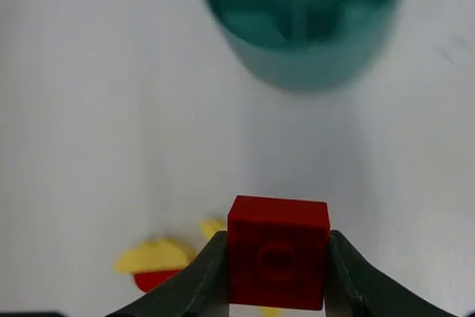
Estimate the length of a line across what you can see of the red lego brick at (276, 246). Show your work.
Actual span ≈ 3.5 cm
Endpoints: (272, 307), (280, 200)
Apparent span = √((280 − 272)² + (307 − 200)²) = 107 px
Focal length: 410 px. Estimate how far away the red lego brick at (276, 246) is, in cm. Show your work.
Distance from the camera = focal length × actual span / apparent span = 410 × 3.5 / 107 = 13.4 cm
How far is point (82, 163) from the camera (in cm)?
38.0
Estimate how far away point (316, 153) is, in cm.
35.0
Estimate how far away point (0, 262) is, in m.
0.38
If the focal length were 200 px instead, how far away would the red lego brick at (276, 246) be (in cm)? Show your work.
Distance from the camera = focal length × actual span / apparent span = 200 × 3.5 / 107 = 6.5 cm
